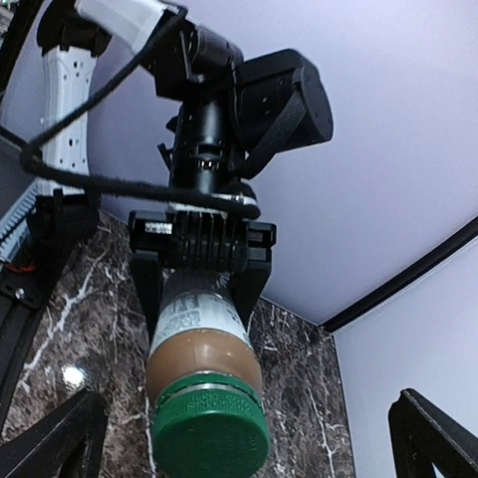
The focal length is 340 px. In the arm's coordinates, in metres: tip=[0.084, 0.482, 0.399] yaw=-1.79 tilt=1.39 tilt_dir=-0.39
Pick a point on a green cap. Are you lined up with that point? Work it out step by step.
Green cap: at (210, 432)
Going straight down, the gripper lands at: (238, 417)
Error right in the picture ≈ -0.004 m
Error up in the picture ≈ -0.004 m
Picture right, in the arm's axes = (cos(yaw), sin(yaw)) = (cos(-1.79), sin(-1.79)) = (-0.217, -0.976)
Picture up, in the arm's axes = (-sin(yaw), cos(yaw)) = (0.976, -0.217)
Move = error right × picture right + error up × picture up = -0.004 × (-0.217, -0.976) + (-0.004) × (0.976, -0.217) = (-0.003, 0.005) m
Goal = tip + move = (0.084, 0.482) + (-0.003, 0.005) = (0.081, 0.487) m
Length of the move = √((-0.003)² + 0.005²) = 0.006 m
Lined up (within 0.02 m)? 0.006 < 0.02, so yes
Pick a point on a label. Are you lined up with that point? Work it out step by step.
Label: at (192, 311)
Going straight down, the gripper lands at: (238, 417)
Error right in the picture ≈ -0.006 m
Error up in the picture ≈ 0.056 m
Picture right, in the arm's axes = (cos(yaw), sin(yaw)) = (cos(-1.79), sin(-1.79)) = (-0.217, -0.976)
Picture up, in the arm's axes = (-sin(yaw), cos(yaw)) = (0.976, -0.217)
Move = error right × picture right + error up × picture up = -0.006 × (-0.217, -0.976) + 0.056 × (0.976, -0.217) = (0.056, -0.006) m
Goal = tip + move = (0.084, 0.482) + (0.056, -0.006) = (0.140, 0.476) m
Length of the move = √(0.056² + (-0.006)²) = 0.056 m
Lined up (within 0.02 m)? 0.056 ≥ 0.02, so no
